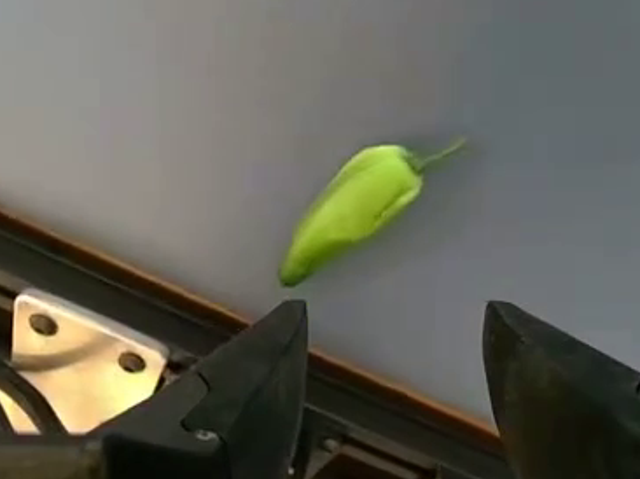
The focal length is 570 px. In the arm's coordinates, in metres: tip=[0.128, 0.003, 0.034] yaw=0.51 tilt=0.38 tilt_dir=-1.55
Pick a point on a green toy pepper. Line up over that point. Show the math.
Green toy pepper: pixel (359, 210)
Spot straight below the gripper: (400, 203)
Offset right in the image ≈ -0.011 m
Offset up in the image ≈ -0.003 m
Image right, in the arm's axes = (cos(yaw), sin(yaw)) = (cos(0.51), sin(0.51)) = (0.873, 0.488)
Image up, in the arm's axes = (-sin(yaw), cos(yaw)) = (-0.488, 0.873)
Move = offset right · image right + offset up · image up = -0.011 · (0.873, 0.488) + (-0.003) · (-0.488, 0.873) = (-0.008, -0.008) m
New position = tip + move = (0.128, 0.003) + (-0.008, -0.008) = (0.120, -0.005) m
Distance to move = √((-0.008)² + (-0.008)²) = 0.011 m
Lined up to begin with (within 0.02 m)? 0.011 < 0.02, so yes
